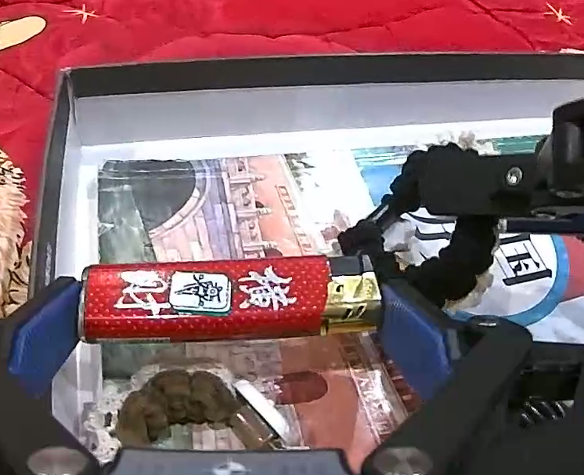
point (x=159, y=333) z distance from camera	13.4 centimetres
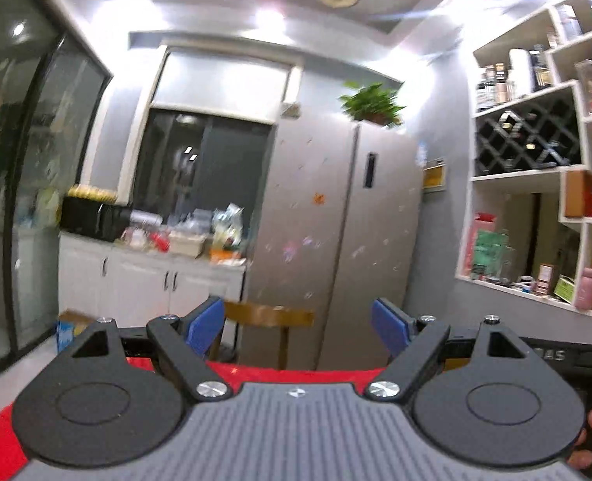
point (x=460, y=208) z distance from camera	142.3 centimetres
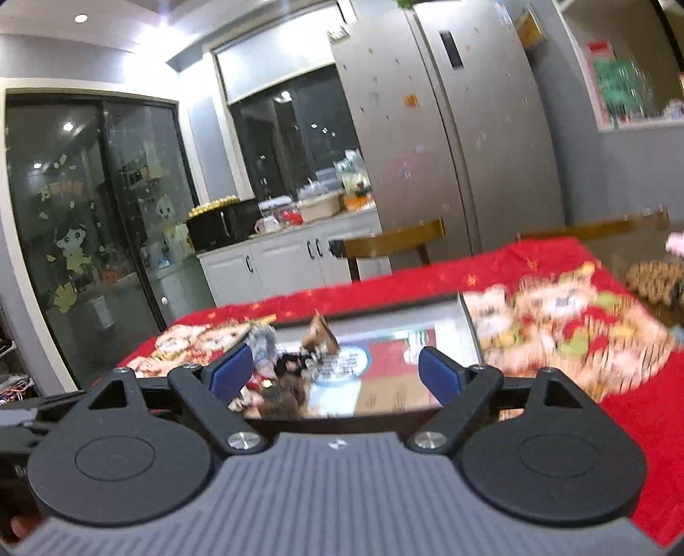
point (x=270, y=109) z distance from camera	226.3 centimetres
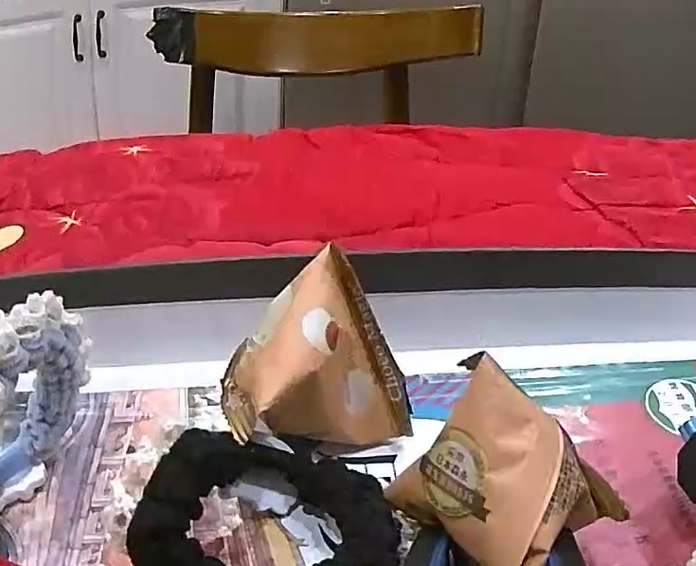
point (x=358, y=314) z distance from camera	19.7 centimetres
